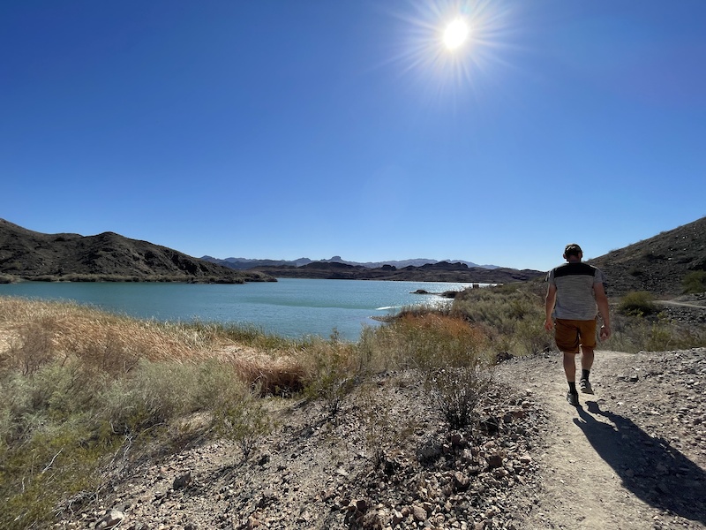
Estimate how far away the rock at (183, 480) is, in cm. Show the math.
Endpoints: (171, 484), (192, 477)
Actual size ≈ 23.1 cm
Size in the image = √((192 - 171)² + (484 - 477)²) = 22 px
Focal length ≈ 340 px
Distance = focal length × actual size / size in the image = 340 × 23.1 / 22 = 357.0 cm
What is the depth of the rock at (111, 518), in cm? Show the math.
Endpoints: (95, 529), (122, 511)
Actual size ≈ 29.1 cm
Size in the image = √((122 - 95)² + (529 - 511)²) = 32 px
Distance = focal length × actual size / size in the image = 340 × 29.1 / 32 = 309.2 cm
